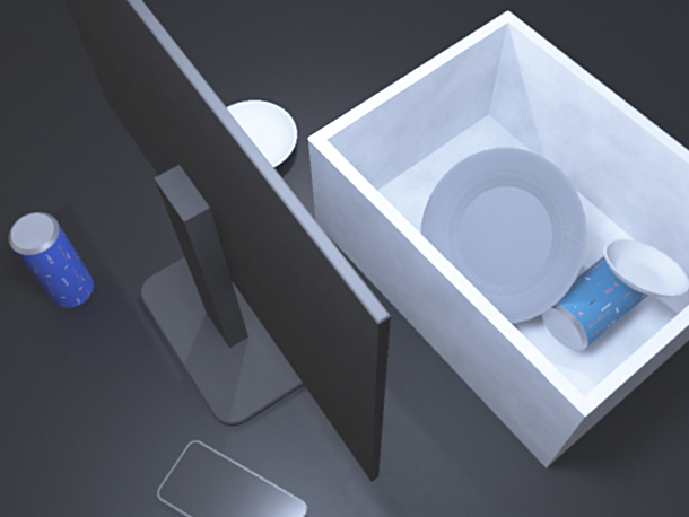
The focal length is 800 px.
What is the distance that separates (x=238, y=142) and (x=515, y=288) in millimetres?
512

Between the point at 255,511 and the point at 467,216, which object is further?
the point at 467,216

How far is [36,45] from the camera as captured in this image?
1.16 m

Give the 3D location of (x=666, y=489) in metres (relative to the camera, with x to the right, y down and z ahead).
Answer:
(0.338, 0.242, 0.831)

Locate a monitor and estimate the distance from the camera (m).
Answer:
[237,244], 0.666 m

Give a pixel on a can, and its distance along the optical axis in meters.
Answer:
(590, 307), 0.862 meters

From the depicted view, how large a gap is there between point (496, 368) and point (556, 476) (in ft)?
0.48

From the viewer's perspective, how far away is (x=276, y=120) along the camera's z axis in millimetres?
1071

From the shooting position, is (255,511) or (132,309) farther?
(132,309)

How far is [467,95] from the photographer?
100.0cm

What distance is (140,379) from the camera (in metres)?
0.90

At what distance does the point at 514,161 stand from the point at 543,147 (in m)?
0.14

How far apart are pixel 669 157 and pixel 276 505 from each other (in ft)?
1.82

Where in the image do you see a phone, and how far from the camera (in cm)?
[227,494], 82.9 cm

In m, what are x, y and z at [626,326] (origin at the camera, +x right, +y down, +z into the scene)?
(0.327, 0.079, 0.921)

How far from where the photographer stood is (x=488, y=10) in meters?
1.18

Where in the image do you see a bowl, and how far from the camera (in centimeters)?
(645, 268), 88.0 centimeters

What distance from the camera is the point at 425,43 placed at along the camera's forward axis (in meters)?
1.15

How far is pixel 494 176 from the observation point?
36.27 inches

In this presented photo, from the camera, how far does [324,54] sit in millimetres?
1146

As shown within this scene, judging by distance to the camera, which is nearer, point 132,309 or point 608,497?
point 608,497
